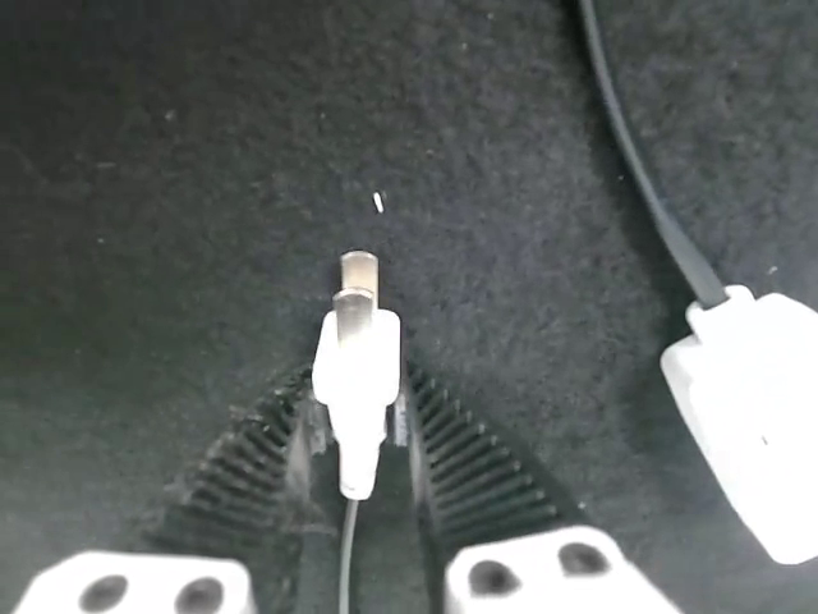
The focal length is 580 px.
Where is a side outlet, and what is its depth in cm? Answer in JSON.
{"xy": [754, 435], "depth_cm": 11.0}
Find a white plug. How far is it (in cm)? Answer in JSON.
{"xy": [355, 347], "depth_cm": 10.8}
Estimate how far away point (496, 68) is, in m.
0.099
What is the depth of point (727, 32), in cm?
9.7
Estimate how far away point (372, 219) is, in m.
0.108
